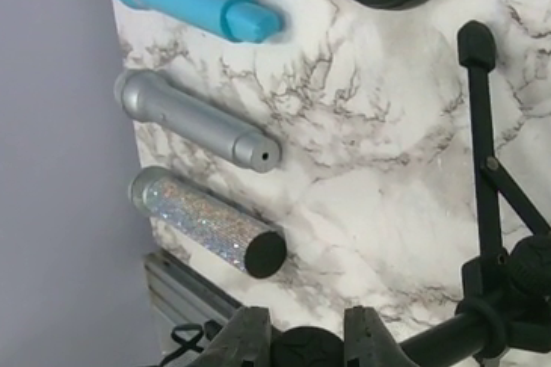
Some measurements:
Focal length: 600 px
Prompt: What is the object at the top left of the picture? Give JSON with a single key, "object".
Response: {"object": "blue tube"}

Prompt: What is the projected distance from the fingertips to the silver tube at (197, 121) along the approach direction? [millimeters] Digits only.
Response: 287

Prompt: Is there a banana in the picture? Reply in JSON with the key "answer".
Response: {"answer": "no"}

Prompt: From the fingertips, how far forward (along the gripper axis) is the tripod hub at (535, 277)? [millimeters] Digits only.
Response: 38

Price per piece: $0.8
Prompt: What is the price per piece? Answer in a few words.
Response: $0.8

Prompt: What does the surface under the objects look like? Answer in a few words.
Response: white marble with dark veins

